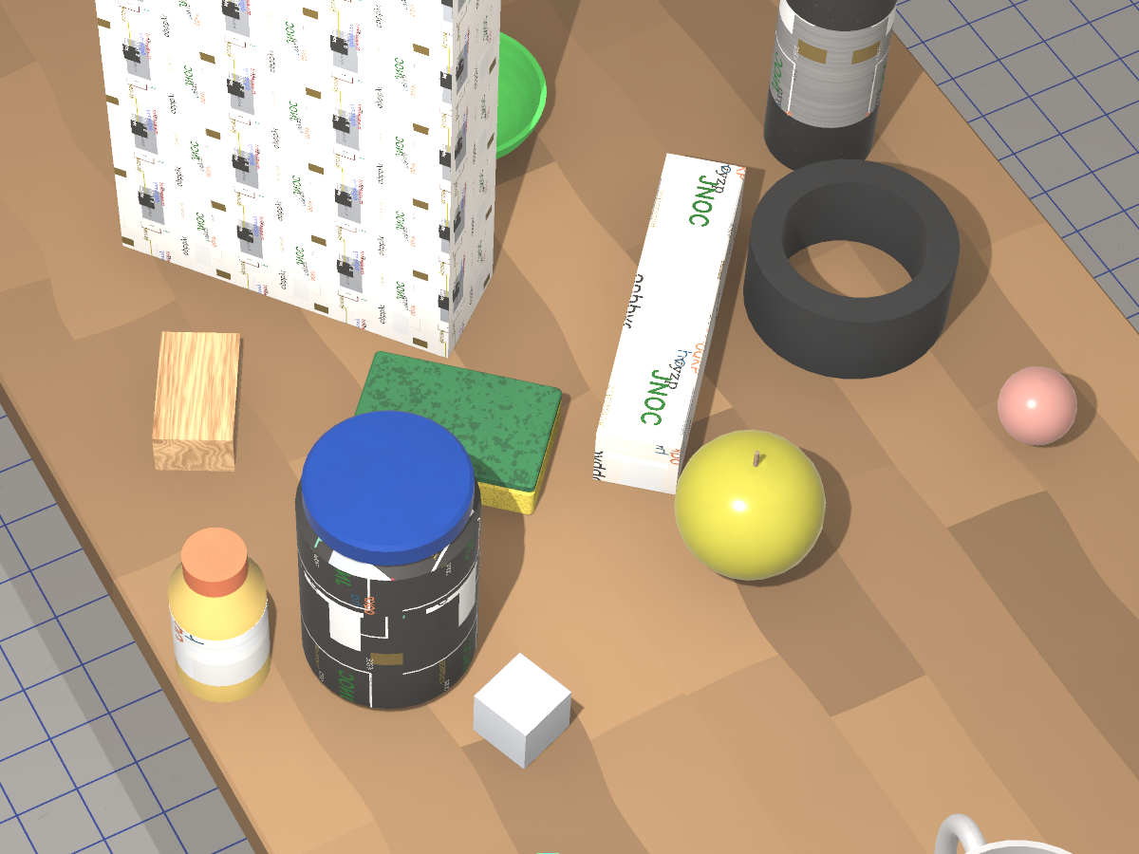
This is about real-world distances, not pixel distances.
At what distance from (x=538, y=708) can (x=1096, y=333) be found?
1.269 feet

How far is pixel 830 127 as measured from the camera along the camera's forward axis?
1.778m

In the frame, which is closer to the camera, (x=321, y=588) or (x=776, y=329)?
(x=321, y=588)

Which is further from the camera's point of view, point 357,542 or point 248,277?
point 248,277

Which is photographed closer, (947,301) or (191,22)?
(191,22)

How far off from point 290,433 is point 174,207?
0.132 m

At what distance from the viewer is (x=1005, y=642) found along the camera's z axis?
64.60 inches

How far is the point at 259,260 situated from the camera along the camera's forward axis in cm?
172.6

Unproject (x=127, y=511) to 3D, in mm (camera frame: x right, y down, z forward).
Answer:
(-219, 42, 1667)

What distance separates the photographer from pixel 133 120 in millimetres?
1675

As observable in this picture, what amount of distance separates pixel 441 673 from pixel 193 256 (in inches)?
11.46

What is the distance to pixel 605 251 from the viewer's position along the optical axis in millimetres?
1774

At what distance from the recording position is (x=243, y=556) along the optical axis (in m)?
1.542

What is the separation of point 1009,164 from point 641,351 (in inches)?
50.21

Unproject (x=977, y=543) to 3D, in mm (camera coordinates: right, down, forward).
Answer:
(203, 58, 1675)

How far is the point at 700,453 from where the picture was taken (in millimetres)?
1632

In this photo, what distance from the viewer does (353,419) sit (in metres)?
1.535
